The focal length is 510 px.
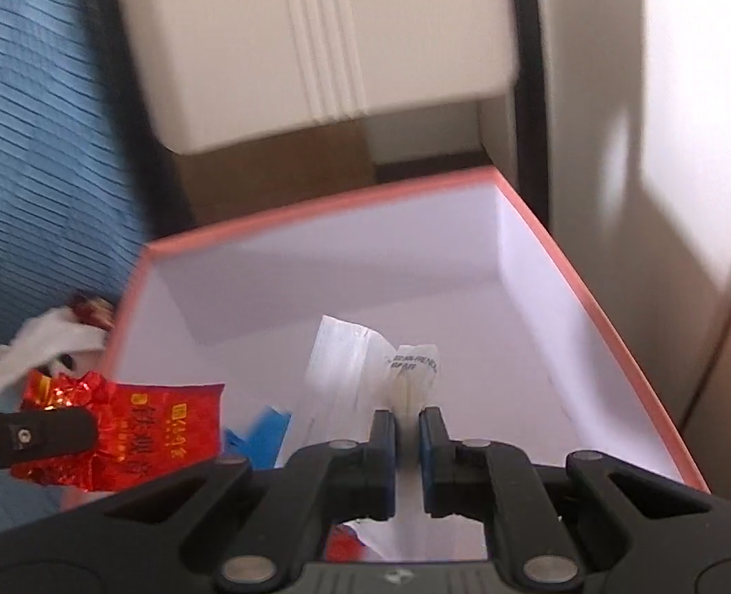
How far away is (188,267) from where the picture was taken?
0.41 m

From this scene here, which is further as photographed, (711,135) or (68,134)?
(68,134)

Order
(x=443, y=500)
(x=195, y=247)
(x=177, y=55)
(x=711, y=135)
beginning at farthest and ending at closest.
(x=195, y=247) > (x=177, y=55) > (x=711, y=135) > (x=443, y=500)

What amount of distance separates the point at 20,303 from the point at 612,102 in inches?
26.87

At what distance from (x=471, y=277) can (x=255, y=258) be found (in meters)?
0.19

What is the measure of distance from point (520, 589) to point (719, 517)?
0.03m

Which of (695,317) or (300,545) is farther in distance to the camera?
(695,317)

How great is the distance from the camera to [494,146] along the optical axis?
123.5 cm

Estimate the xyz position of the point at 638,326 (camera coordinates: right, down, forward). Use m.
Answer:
(0.292, 0.032, 0.493)

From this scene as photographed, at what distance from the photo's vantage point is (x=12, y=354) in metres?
0.43

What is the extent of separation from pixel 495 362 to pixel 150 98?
1.129ft

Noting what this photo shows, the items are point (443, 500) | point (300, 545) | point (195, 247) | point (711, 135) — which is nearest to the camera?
point (300, 545)

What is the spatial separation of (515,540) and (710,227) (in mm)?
373

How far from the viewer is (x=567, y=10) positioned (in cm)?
53.2

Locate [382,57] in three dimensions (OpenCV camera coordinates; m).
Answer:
(0.010, -0.182, 0.360)

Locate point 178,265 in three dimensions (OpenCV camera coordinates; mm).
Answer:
(-157, -26, 409)

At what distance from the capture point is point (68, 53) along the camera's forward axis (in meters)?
0.32

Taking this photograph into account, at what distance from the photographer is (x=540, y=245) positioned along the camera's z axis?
1.070ft

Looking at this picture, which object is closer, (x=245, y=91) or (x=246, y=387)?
(x=245, y=91)

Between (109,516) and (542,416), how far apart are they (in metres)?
0.33

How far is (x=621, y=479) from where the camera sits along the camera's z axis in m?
0.08

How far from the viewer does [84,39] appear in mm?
317

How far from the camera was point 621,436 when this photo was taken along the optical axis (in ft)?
0.83
